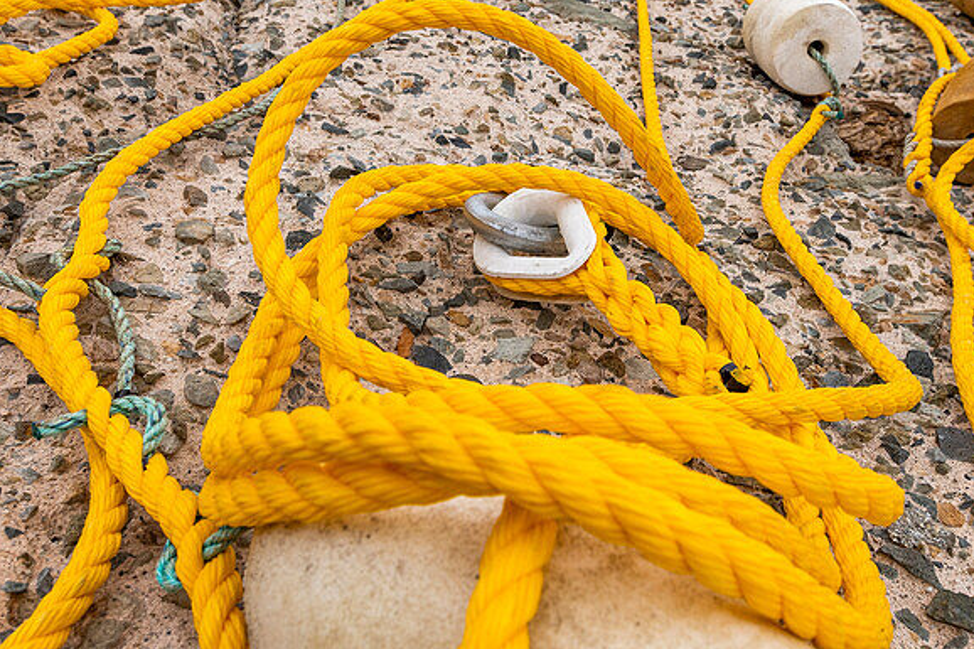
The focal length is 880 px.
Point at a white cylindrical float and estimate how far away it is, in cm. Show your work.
Position in the image: (799, 32)
Edges: (745, 12), (858, 63)
Size in pixels = √((858 - 745)² + (63 - 12)²) = 124 px
Actual size ≈ 12.8 cm
Depth = focal length · actual size / size in pixels = 880 · 12.8 / 124 = 90.8 cm
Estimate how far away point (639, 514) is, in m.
0.321
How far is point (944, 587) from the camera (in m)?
0.487
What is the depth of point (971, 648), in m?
0.464
